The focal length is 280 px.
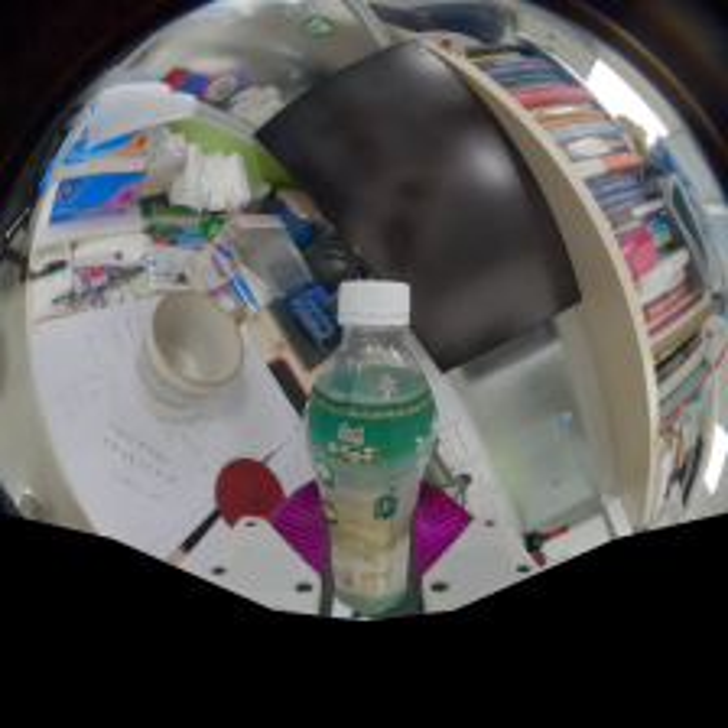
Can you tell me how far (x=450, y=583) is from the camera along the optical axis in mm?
60

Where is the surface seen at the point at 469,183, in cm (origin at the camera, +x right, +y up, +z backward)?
(15.6, 26.7, -34.0)

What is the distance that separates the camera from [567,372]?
51.8cm

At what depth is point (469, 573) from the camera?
63 mm

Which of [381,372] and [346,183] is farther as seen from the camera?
[346,183]

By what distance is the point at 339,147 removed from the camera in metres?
0.332

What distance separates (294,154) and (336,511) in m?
0.460

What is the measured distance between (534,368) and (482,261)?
0.289 meters

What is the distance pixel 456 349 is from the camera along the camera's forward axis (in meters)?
0.506

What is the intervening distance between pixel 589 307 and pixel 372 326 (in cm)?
50.3

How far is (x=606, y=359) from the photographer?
39.5 centimetres

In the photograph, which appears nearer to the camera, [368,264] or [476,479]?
[368,264]

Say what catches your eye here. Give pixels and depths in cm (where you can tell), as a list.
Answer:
- white desk (115,440)
- dark monitor (407,164): 33.8 cm
- clear plastic bottle (372,440)
- bookshelf (619,180)
- cream paper cup (190,346): 24.7 cm

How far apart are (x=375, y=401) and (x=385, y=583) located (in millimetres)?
125

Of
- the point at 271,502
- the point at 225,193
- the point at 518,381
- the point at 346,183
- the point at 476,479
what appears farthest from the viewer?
the point at 476,479

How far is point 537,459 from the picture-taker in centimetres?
59.7

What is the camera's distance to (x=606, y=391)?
0.449 m

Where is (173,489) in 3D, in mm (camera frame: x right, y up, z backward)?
(-165, -109, -186)
